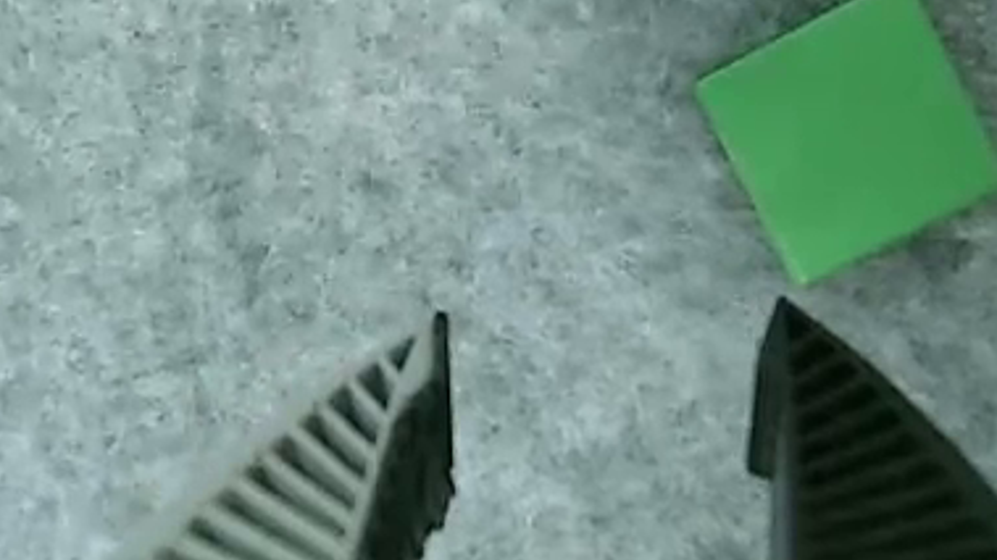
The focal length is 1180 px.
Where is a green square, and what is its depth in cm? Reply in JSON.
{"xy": [848, 127], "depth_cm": 17.9}
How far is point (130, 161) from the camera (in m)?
0.192
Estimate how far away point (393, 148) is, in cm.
19.1
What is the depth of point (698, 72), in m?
0.188
